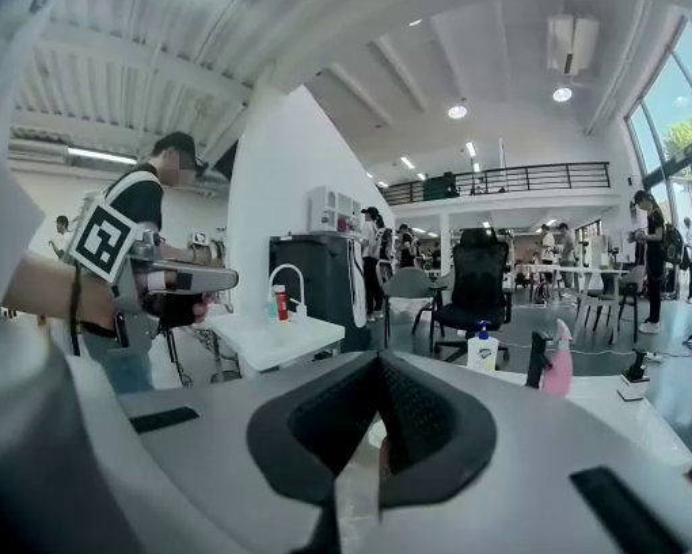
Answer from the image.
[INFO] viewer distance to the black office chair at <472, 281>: 5.1 feet.
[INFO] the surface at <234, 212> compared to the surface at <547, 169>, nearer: The surface at <234, 212>.
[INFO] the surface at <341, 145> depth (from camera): 10.5 feet.
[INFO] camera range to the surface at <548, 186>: 11.8 feet.
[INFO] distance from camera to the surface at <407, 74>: 12.3 feet.
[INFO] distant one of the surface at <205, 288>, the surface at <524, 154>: The surface at <524, 154>.
